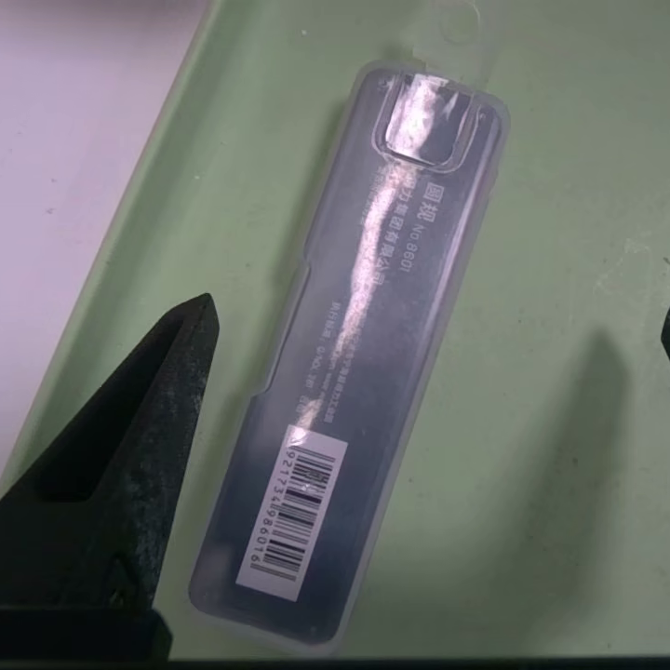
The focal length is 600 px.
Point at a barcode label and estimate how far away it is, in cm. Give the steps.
Position in the image: (293, 505)
Endpoints: (265, 592), (317, 434)
Size in pixels = √((317 − 265)² + (592 − 434)²) = 166 px
True size ≈ 3.4 cm
Distance = focal length × true size ÷ size in pixels = 600 × 3.4 ÷ 166 = 12.3 cm
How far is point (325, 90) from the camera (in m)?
0.149
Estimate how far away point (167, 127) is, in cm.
14.5
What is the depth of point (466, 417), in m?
0.142
